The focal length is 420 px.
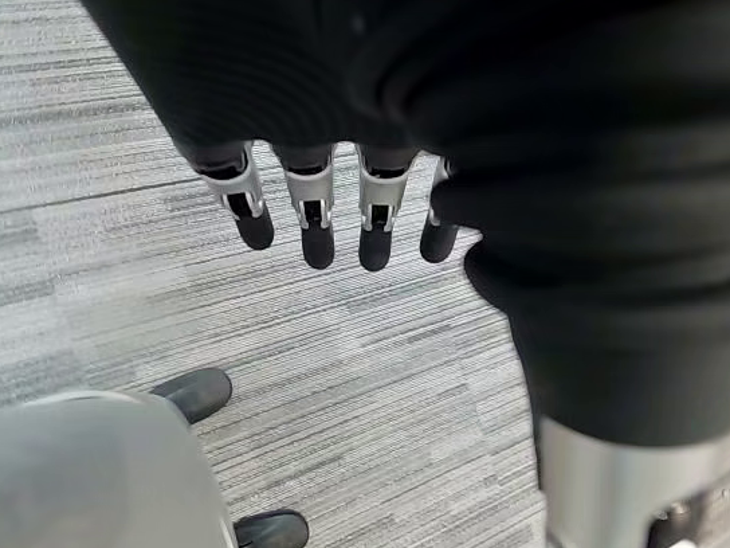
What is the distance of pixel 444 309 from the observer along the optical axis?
2.089 feet

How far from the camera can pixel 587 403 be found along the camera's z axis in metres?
0.066

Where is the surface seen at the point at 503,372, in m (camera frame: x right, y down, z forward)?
(0.221, 0.158, 0.662)

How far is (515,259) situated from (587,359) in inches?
0.71

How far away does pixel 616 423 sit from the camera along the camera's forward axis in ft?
0.211

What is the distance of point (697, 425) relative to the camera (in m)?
0.060

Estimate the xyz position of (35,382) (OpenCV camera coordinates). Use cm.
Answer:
(-37.5, 12.3, 46.3)

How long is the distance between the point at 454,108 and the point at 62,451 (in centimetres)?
18.9

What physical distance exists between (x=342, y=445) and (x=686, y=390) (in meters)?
0.558

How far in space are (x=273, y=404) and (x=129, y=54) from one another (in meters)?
0.518

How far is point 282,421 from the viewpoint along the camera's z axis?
1.771 ft

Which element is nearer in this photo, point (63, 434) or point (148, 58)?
point (148, 58)

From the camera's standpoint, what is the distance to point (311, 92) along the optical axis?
0.073 meters

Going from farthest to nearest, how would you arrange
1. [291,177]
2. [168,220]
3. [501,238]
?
1. [168,220]
2. [291,177]
3. [501,238]

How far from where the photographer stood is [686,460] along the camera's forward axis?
0.063m

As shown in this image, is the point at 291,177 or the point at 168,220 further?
the point at 168,220

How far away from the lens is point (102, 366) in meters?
0.483

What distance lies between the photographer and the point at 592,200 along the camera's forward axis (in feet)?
0.168

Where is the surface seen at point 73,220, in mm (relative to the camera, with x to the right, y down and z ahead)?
(-342, -61, 493)

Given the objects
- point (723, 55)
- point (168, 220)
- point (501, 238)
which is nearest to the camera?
point (723, 55)

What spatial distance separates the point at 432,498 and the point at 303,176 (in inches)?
23.47

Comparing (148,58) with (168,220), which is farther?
(168,220)

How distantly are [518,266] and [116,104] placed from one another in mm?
595
